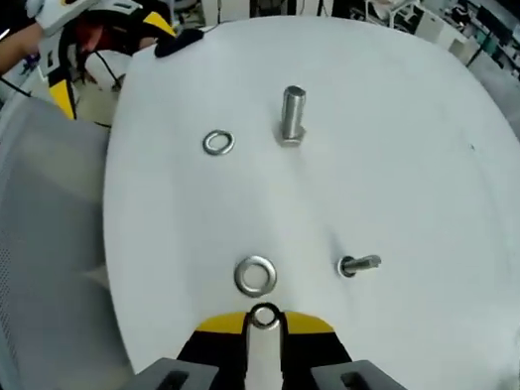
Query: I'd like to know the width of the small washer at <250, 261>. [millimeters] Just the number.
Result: 34
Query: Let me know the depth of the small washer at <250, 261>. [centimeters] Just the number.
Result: 17.6
